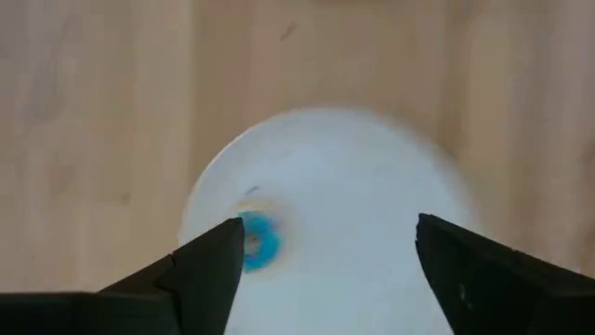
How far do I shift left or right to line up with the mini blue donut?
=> Left: 4.1 cm
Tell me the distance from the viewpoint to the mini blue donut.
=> Around 21.7 cm
